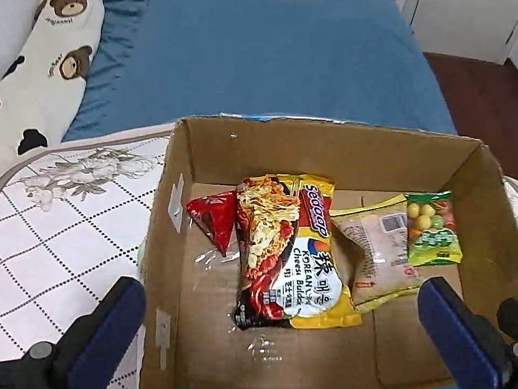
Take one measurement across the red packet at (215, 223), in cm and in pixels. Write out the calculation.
True size ≈ 5.9 cm
Opposite edges: (209, 195), (223, 254)
Size in pixels = √((223 − 209)² + (254 − 195)²) = 61 px
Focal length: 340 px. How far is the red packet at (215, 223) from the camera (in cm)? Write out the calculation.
Depth = focal length × true size / size in pixels = 340 × 5.9 / 61 = 32.9 cm
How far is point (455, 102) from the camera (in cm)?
159.3
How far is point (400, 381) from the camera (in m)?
0.275
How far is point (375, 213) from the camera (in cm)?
34.0
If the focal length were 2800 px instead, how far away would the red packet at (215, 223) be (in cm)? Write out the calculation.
Depth = focal length × true size / size in pixels = 2800 × 5.9 / 61 = 270.8 cm
